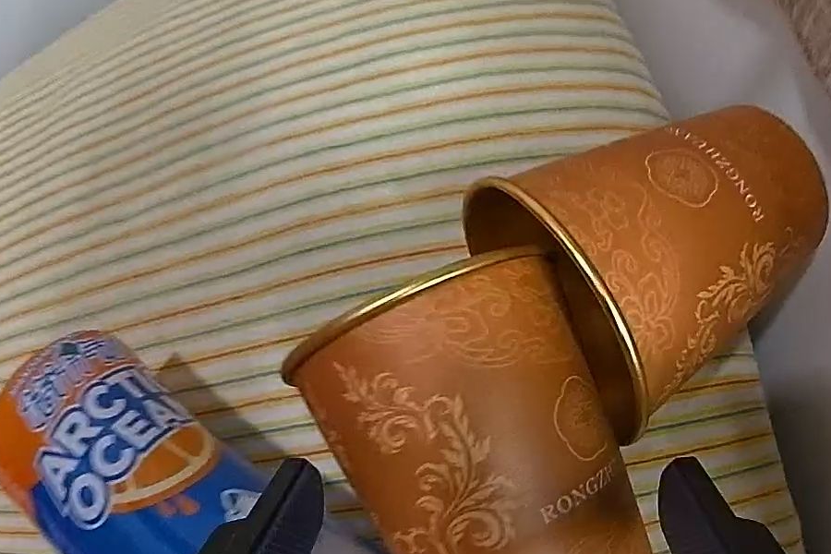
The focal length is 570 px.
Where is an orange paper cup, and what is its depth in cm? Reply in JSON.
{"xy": [454, 401], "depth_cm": 10.2}
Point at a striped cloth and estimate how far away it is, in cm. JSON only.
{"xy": [259, 142], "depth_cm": 19.5}
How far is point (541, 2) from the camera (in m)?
0.21
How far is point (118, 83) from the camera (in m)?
0.21
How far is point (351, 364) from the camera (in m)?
0.10
